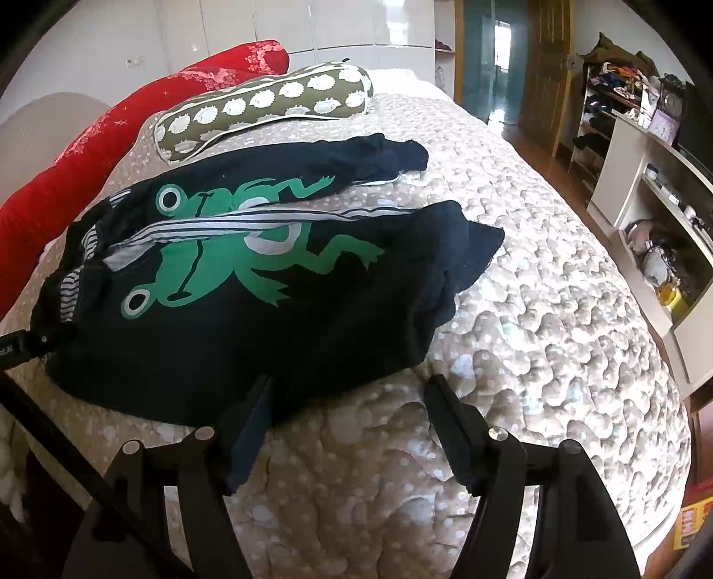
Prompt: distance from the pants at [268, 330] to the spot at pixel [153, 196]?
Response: approximately 8.0 inches

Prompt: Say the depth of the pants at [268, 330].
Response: approximately 5.2 inches

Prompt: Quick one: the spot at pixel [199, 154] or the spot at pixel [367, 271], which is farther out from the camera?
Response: the spot at pixel [199, 154]

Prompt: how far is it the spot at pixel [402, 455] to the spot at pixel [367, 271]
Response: approximately 3.6 inches

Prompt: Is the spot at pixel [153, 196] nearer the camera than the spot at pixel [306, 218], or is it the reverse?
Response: the spot at pixel [306, 218]

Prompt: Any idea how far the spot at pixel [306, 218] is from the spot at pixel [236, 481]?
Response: approximately 6.0 inches

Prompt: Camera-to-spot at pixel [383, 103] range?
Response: approximately 17.5 inches

